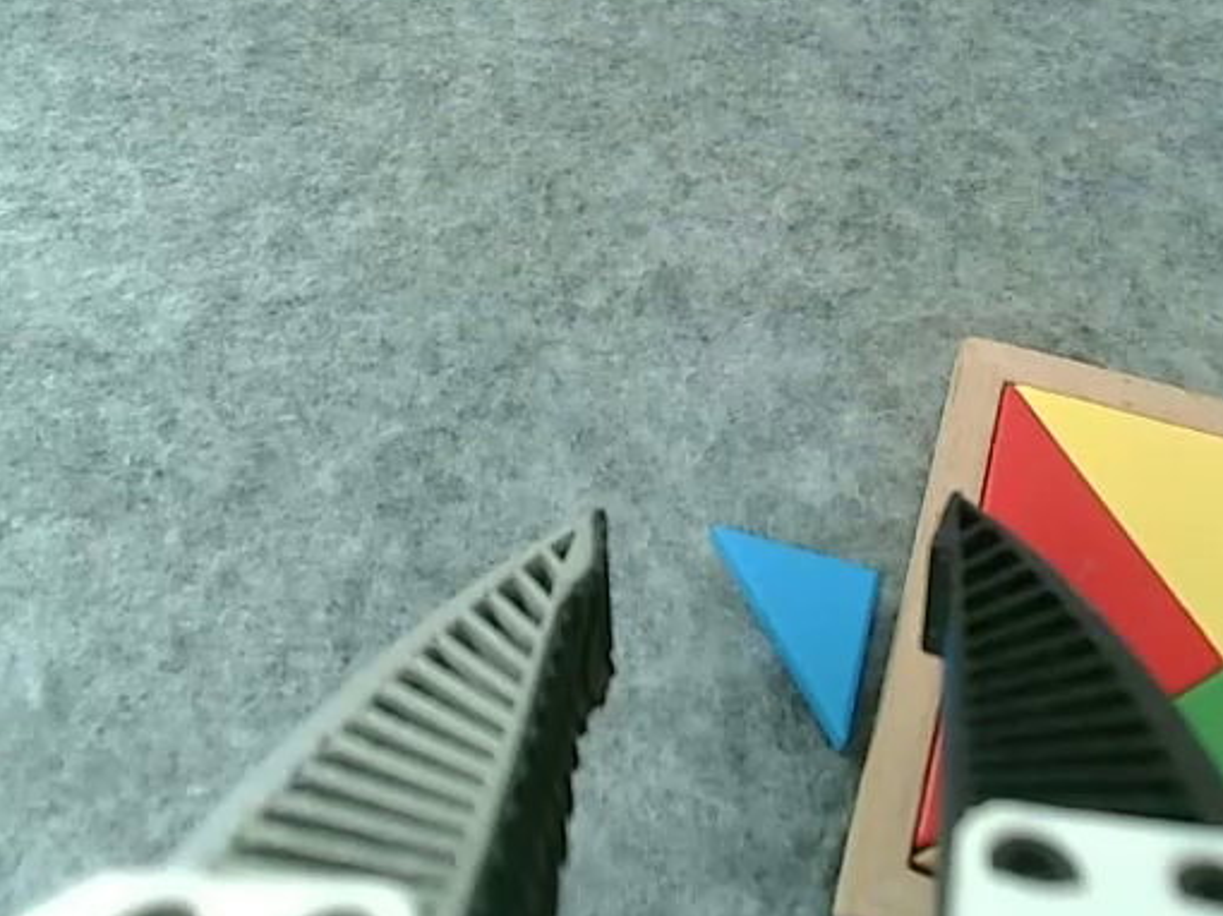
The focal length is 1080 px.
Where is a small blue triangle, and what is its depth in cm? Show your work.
Location: (811, 600)
Edges: (773, 641), (876, 580)
Apparent span = sqrt((876 - 773)**2 + (641 - 580)**2) = 120 px
True span ~ 2.3 cm
Distance = focal length * true span / apparent span = 1080 * 2.3 / 120 = 20.7 cm
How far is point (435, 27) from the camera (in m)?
0.294
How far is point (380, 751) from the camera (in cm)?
8.8
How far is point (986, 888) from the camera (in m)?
0.072
